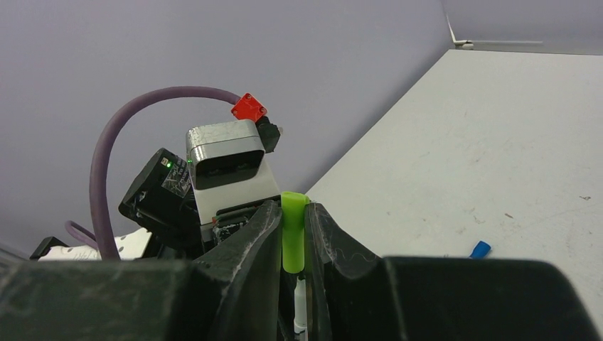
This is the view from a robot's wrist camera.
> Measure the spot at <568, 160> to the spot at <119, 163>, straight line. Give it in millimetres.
My estimate is 758 millimetres.
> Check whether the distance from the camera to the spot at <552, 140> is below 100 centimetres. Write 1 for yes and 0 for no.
1
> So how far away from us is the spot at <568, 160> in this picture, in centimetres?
The spot at <568, 160> sits about 45.9 centimetres away.
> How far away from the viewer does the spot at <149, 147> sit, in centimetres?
Roughly 59.7 centimetres.
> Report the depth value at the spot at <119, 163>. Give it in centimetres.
Its depth is about 58.4 centimetres.
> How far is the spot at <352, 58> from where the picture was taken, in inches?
About 28.3 inches from the camera.
